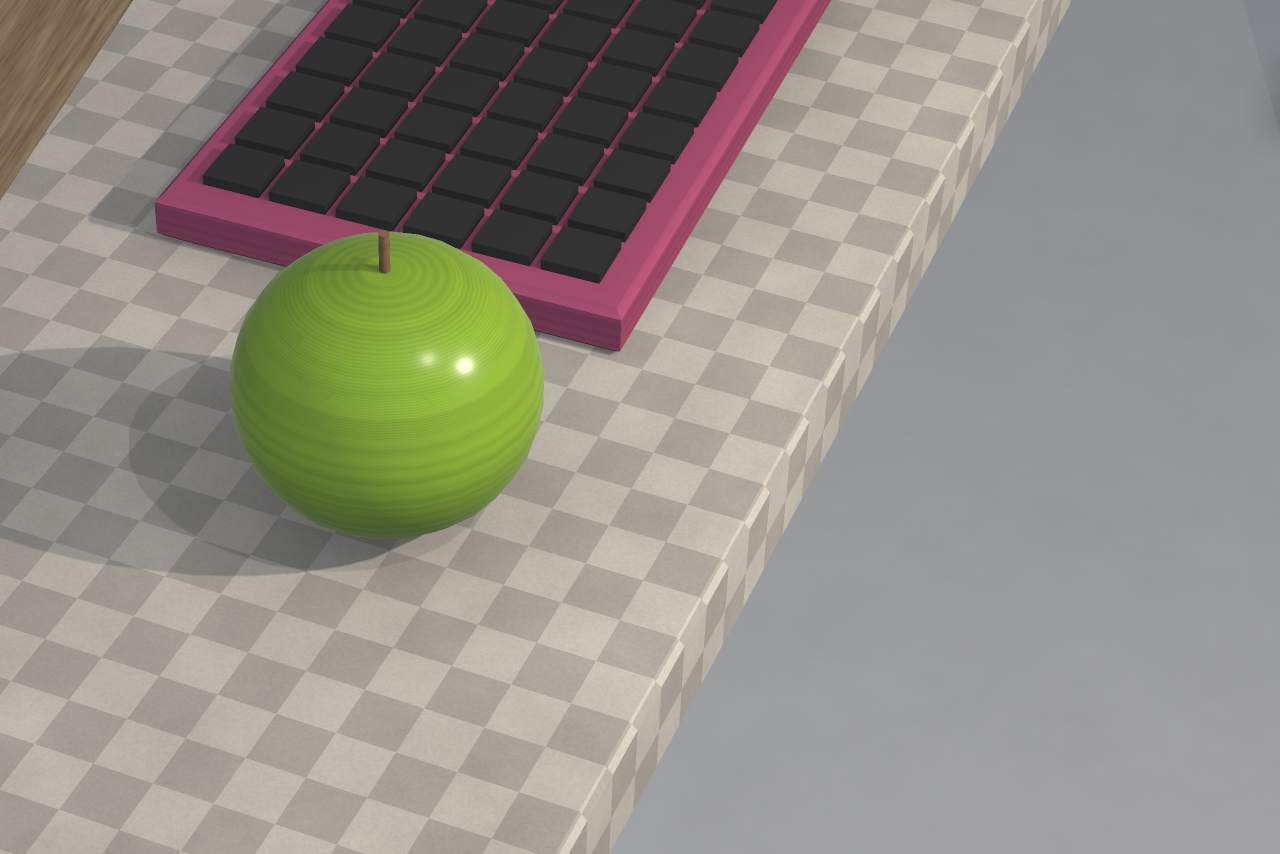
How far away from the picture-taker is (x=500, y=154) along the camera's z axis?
0.774m

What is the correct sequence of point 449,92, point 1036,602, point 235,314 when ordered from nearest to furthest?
1. point 235,314
2. point 449,92
3. point 1036,602

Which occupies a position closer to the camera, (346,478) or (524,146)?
(346,478)

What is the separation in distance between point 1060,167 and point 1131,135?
0.071 m

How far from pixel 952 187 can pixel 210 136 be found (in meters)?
0.208

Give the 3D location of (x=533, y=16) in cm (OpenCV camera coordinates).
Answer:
(-3.0, -11.7, 82.7)

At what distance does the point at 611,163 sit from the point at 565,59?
0.051 m

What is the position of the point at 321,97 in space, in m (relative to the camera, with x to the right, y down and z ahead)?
(-0.087, -0.090, 0.791)

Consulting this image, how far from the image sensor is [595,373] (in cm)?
73.1

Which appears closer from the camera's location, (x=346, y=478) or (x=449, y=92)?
(x=346, y=478)

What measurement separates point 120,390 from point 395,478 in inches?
4.26

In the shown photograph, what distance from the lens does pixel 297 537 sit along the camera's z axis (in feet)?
2.233

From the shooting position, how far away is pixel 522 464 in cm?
70.4

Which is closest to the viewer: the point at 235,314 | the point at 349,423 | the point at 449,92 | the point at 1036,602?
the point at 349,423

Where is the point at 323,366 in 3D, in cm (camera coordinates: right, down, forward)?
(-6.9, -1.3, 63.9)

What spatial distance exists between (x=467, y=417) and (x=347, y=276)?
42 millimetres

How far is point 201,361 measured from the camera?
729 mm

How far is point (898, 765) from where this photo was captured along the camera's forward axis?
1.616 meters

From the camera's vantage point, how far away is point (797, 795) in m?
1.596

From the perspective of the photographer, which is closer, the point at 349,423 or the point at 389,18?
the point at 349,423

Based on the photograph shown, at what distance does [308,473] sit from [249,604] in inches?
1.47

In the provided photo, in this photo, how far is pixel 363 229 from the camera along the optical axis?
0.751 meters

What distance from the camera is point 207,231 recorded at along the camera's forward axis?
76.0 cm
